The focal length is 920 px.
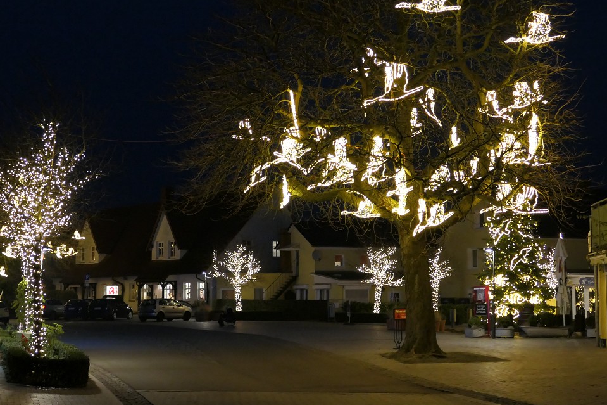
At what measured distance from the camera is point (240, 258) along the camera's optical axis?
2405 inches

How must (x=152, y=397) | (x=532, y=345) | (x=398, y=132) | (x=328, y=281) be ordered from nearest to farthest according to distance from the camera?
(x=152, y=397), (x=398, y=132), (x=532, y=345), (x=328, y=281)

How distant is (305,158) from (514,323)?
17.6 meters

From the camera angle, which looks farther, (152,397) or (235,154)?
(235,154)

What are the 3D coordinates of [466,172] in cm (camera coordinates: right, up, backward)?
(419, 78, -2377)

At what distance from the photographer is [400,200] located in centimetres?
2438

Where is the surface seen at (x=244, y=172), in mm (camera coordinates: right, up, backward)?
(-1631, 824, -25362)

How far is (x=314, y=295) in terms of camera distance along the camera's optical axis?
62.5 meters

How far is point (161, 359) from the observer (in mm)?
26055

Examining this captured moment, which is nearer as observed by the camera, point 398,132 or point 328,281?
point 398,132

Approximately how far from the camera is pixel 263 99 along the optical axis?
2388 centimetres

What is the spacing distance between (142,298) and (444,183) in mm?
50013

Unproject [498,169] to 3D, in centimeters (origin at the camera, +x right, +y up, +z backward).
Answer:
(475, 81, -2258)

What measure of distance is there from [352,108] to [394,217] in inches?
127

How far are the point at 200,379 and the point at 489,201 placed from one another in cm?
927

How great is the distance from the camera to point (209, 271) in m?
62.7

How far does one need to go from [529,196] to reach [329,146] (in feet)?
18.1

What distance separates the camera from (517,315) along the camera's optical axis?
40.1 metres

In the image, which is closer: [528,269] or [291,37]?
[291,37]

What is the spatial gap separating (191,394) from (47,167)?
31.1 feet

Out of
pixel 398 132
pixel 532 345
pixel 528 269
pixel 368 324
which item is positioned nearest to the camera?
pixel 398 132

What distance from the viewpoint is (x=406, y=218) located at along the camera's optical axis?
83.2ft

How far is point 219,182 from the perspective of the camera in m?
24.5
